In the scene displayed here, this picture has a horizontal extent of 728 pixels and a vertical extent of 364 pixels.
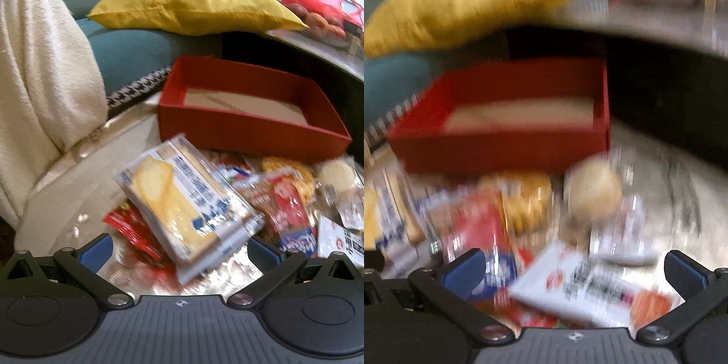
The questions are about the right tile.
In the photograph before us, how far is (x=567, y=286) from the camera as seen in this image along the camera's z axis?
0.199 metres

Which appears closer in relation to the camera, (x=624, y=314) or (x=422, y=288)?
(x=422, y=288)

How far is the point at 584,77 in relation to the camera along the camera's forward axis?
1.326 feet

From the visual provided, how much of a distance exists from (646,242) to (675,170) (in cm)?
15.4

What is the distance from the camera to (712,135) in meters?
0.326

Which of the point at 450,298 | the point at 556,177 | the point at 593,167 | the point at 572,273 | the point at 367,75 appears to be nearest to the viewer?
the point at 450,298

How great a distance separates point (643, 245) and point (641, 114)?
0.795 ft

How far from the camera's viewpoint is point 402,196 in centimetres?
26.2

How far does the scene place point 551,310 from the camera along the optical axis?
0.613 ft

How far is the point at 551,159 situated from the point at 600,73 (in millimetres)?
191

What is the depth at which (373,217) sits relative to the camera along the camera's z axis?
0.246m

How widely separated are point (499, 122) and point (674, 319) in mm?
399

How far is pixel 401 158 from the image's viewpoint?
33.4 centimetres

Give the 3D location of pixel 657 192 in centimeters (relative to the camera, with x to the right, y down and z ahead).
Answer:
(13.4, 1.3, 30.8)

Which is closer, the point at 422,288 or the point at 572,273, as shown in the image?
the point at 422,288

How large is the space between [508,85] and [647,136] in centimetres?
24.4

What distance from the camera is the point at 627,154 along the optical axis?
0.373 m

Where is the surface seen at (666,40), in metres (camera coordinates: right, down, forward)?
(0.145, -0.180, 0.284)

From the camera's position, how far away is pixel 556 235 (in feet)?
0.889

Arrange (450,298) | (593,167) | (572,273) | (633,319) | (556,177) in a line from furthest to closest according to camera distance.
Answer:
(556,177)
(593,167)
(572,273)
(633,319)
(450,298)

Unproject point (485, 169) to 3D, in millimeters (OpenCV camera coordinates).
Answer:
(-73, -16, 320)

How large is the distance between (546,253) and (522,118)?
0.812 ft

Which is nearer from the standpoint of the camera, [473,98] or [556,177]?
[556,177]
